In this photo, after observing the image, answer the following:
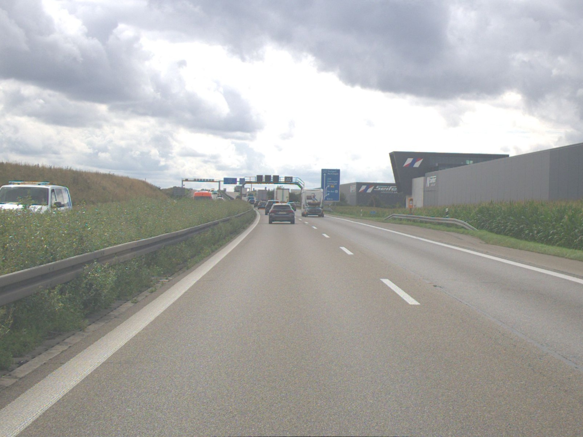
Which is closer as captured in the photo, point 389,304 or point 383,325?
point 383,325

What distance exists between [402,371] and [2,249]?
4.60 metres

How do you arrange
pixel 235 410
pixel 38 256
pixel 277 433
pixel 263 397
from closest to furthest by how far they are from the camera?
pixel 277 433 → pixel 235 410 → pixel 263 397 → pixel 38 256

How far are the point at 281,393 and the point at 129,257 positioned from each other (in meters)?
11.0

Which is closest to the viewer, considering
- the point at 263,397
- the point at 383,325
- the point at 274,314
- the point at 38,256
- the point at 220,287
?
the point at 263,397

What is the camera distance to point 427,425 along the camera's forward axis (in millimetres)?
8726

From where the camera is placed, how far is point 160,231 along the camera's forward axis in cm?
2638

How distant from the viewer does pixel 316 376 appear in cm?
1103

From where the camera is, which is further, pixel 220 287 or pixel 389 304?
pixel 220 287

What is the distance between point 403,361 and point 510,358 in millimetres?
1116

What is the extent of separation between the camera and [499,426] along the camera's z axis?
864 cm

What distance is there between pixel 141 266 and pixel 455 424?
46.4 ft

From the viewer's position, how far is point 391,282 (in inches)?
942

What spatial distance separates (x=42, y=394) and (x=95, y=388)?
49 centimetres

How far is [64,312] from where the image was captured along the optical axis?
13.7 meters

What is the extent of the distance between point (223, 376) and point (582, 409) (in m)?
3.28

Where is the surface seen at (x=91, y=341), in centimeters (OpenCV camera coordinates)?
(-222, 136, 1388)

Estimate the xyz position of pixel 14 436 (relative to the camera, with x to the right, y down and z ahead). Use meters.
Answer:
(-1.84, 1.44, 8.31)

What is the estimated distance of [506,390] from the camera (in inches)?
404

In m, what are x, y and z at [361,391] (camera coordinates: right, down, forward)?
(0.58, 1.41, 10.28)

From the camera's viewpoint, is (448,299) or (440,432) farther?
(448,299)

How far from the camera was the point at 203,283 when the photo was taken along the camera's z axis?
76.5ft

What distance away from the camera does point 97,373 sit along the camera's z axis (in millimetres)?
11201
